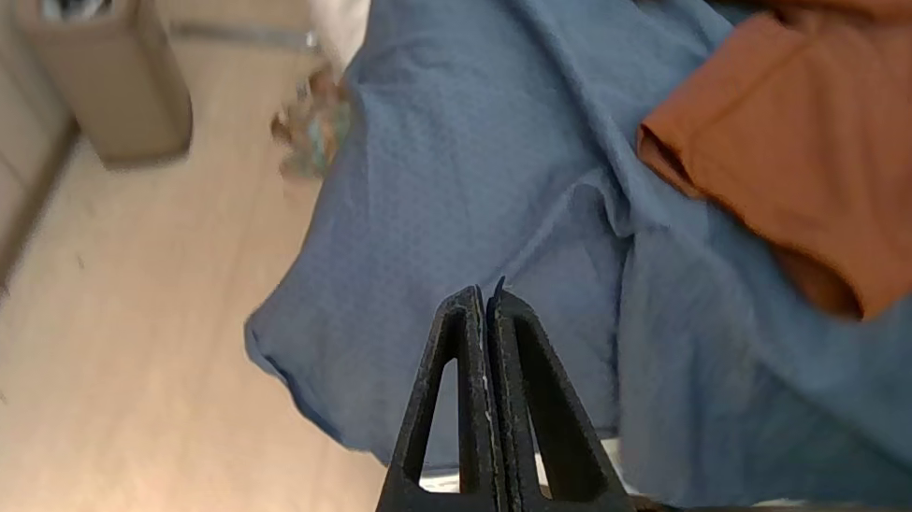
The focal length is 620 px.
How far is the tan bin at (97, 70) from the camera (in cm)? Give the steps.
Real size ≈ 18.7 cm
Edges: (57, 85), (168, 44)
Size in the image = sqrt((168 - 57)^2 + (85 - 44)^2) = 118 px
Distance = focal length * real size / size in the image = 620 * 18.7 / 118 = 98.3 cm
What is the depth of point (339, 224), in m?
0.385
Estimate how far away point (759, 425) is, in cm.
34.7
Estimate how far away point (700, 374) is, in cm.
34.6
